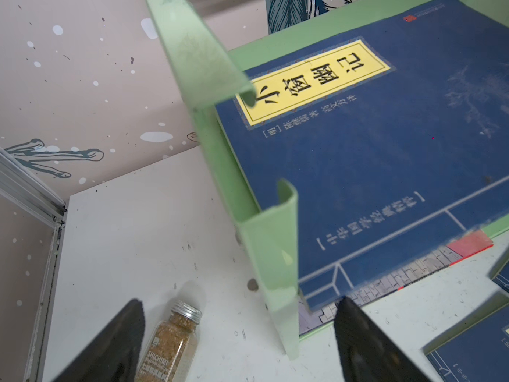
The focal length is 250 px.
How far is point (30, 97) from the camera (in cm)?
41.5
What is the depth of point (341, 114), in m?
0.14
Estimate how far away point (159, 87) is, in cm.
47.6
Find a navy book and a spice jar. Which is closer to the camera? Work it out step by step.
Navy book: pixel (422, 122), depth ≈ 12.8 cm
Spice jar: pixel (162, 374), depth ≈ 28.0 cm
Depths: 12.8 < 28.0
Closer: navy book
